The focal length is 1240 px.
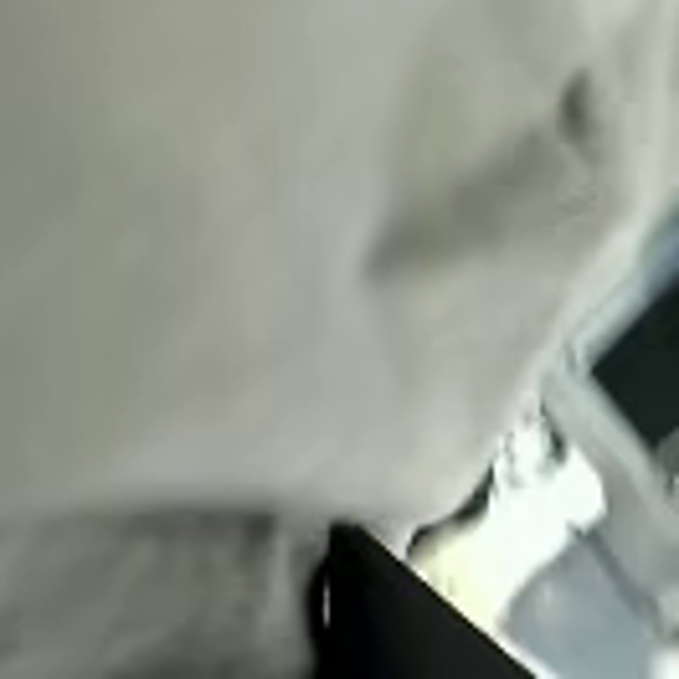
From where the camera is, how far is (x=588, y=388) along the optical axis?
52.0 centimetres

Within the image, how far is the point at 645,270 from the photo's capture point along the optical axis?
25.93 inches

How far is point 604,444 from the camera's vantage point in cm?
49.1

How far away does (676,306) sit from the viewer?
65.3cm

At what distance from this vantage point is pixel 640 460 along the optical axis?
1.619ft

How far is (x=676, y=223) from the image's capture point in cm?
66.4

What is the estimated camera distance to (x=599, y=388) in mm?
676
